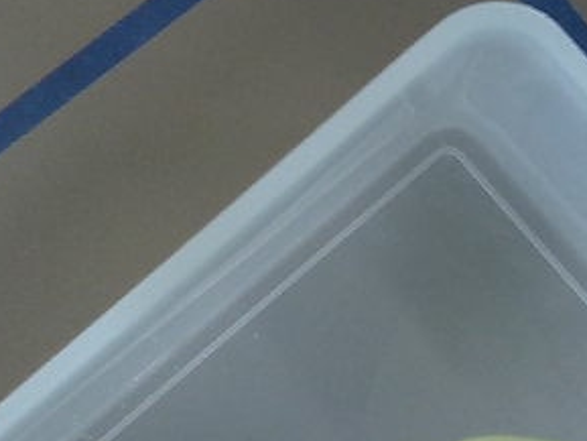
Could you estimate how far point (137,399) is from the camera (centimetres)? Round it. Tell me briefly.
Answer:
Point (137,399) lies at roughly 27cm from the camera.
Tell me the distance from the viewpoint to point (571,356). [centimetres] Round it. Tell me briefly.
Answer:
The camera is separated from point (571,356) by 26cm.
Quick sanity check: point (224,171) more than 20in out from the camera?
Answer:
no
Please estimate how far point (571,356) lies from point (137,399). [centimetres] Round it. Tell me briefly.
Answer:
distance from point (571,356) to point (137,399) is roughly 12cm
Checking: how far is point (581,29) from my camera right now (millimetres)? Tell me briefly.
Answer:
Relative to the camera, point (581,29) sits at a depth of 256mm.
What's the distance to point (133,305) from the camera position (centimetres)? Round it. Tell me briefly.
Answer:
Point (133,305) lies at roughly 16cm from the camera.
